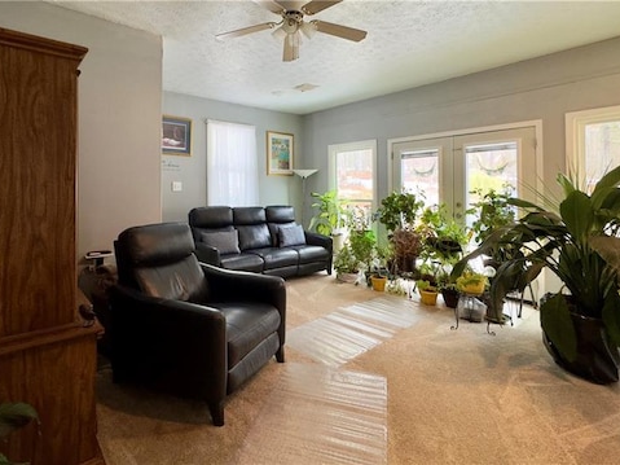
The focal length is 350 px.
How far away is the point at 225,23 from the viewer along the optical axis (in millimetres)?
2785

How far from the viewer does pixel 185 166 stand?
15.6ft

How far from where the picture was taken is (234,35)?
7.96 feet

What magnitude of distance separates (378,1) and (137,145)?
2.20 m

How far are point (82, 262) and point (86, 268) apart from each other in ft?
0.19

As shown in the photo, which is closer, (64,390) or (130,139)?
(64,390)

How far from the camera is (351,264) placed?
4609 mm

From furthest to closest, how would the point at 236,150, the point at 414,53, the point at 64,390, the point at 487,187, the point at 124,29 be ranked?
the point at 236,150 > the point at 487,187 > the point at 414,53 > the point at 124,29 > the point at 64,390

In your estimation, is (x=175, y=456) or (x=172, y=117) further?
(x=172, y=117)

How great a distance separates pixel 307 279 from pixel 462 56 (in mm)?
3062

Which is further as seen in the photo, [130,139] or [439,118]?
[439,118]

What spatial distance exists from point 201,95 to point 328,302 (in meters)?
3.32

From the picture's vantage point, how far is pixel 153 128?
118 inches

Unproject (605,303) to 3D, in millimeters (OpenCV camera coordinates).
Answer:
(1601, 390, 2062)

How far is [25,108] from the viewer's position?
1.19 m

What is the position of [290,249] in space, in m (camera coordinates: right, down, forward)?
(-0.28, 0.22, 4.66)

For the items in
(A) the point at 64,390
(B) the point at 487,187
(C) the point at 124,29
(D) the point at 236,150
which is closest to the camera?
(A) the point at 64,390

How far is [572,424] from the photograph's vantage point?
1.85 metres

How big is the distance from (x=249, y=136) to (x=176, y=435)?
4593 mm

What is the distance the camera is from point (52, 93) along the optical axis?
4.07 ft

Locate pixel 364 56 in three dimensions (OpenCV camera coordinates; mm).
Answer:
(532, -1773, 3589)

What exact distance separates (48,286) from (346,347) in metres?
2.00

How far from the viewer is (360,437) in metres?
1.69
